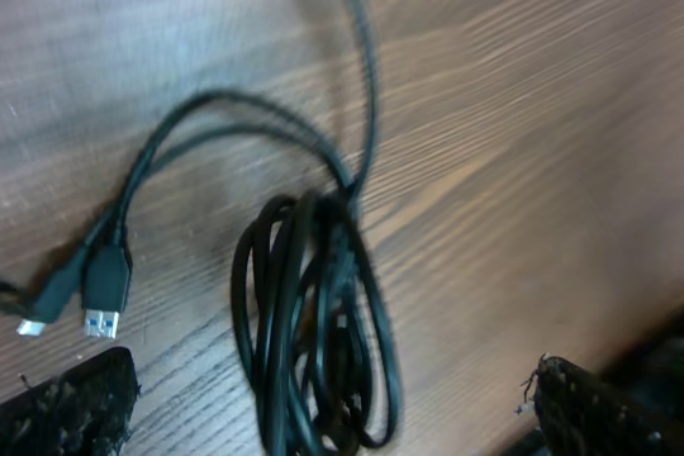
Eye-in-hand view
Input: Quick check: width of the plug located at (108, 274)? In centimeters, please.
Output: about 1.6 cm
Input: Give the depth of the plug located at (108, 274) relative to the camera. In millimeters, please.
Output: about 165 mm
